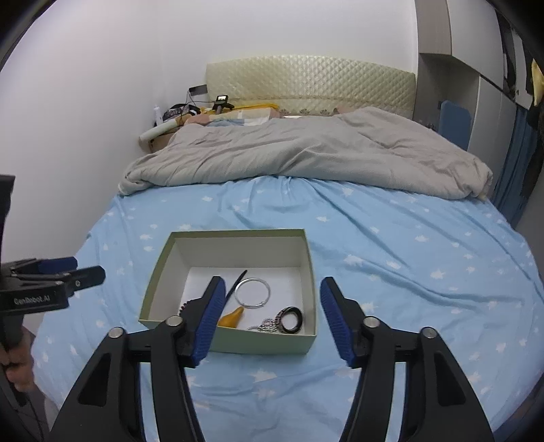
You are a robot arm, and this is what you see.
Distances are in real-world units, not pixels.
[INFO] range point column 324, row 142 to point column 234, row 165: 12 in
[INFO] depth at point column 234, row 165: 26 in
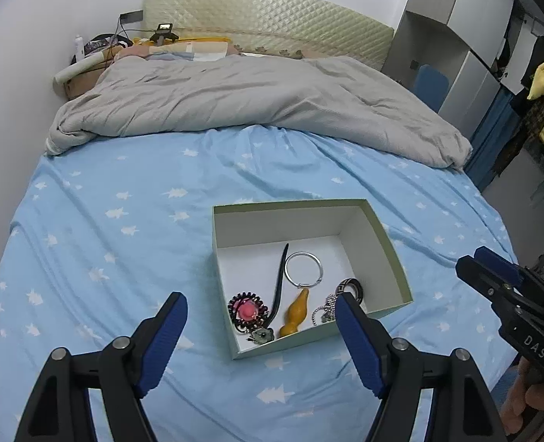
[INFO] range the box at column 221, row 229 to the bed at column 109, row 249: 8 in
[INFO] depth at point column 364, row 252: 15 in
